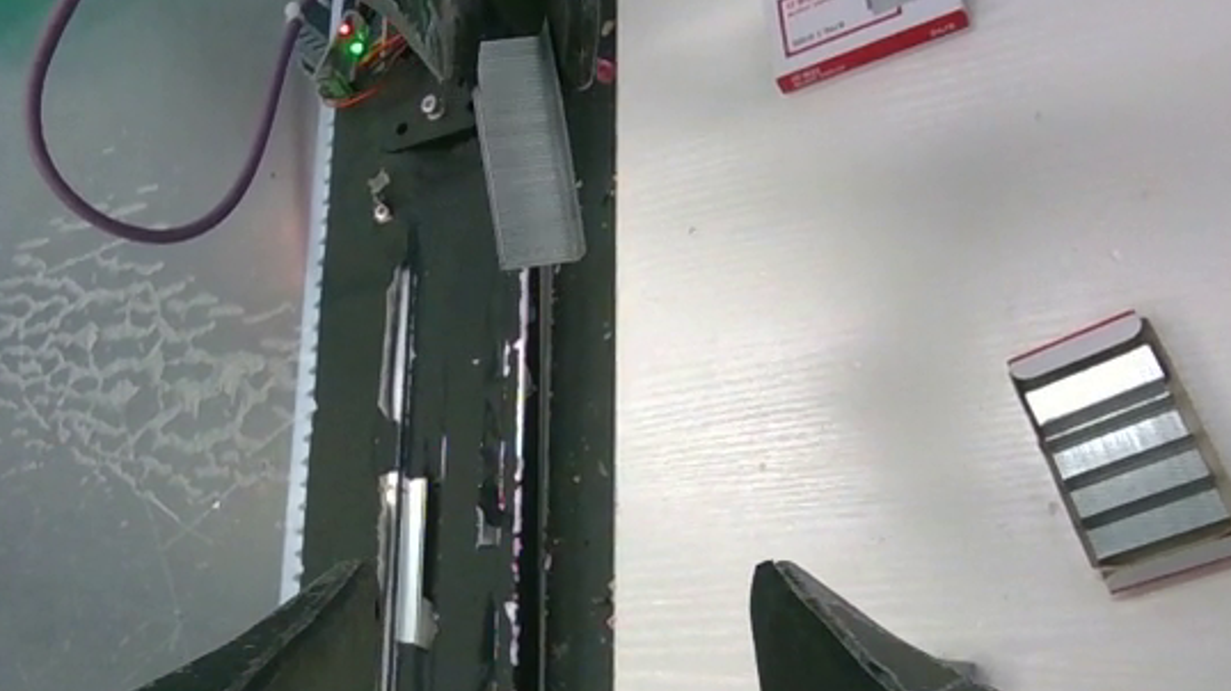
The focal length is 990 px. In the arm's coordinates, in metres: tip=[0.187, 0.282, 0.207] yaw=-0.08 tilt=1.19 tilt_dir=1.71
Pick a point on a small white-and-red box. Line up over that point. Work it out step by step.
Small white-and-red box: pixel (879, 5)
Going straight down, the gripper lands at: (860, 653)
Error right in the image ~ 0.026 m
Error up in the image ~ 0.226 m
Image right, in the arm's axes = (cos(yaw), sin(yaw)) = (cos(-0.08), sin(-0.08)) = (0.997, -0.080)
Image up, in the arm's axes = (-sin(yaw), cos(yaw)) = (0.080, 0.997)
Move = error right * image right + error up * image up = 0.026 * (0.997, -0.080) + 0.226 * (0.080, 0.997) = (0.044, 0.223) m
Target = tip + move = (0.187, 0.282) + (0.044, 0.223) = (0.231, 0.505) m
Length of the move = sqrt(0.044**2 + 0.223**2) = 0.227 m
Already lined up (within 0.02 m)? 0.227 >= 0.02, so no
